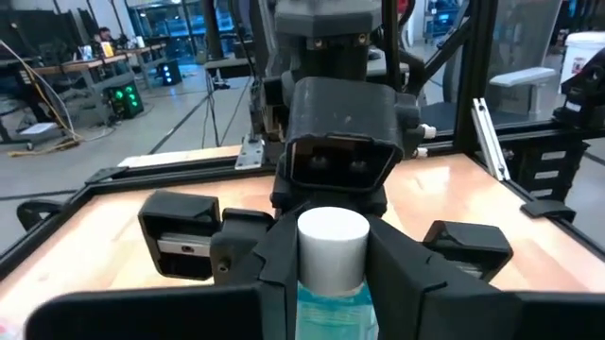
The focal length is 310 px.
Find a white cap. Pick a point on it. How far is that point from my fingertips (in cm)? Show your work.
Where the fingertips would meet: at (333, 226), depth ~ 11.0 cm
White cap: at (333, 227), depth ~ 9.5 cm
Forward = object depth - fingertip depth = 9.5 - 11.0 = -1.5 cm
Right of the fingertips ~ -0.1 cm
Down from the fingertips ~ -0.2 cm
Straight-line distance = sqrt(forward**2 + right**2 + down**2) = sqrt((-1.5)**2 + (-0.1)**2 + (-0.2)**2) = 1.5 cm
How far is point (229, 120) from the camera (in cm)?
362.0
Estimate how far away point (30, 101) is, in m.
3.491
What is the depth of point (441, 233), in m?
0.150
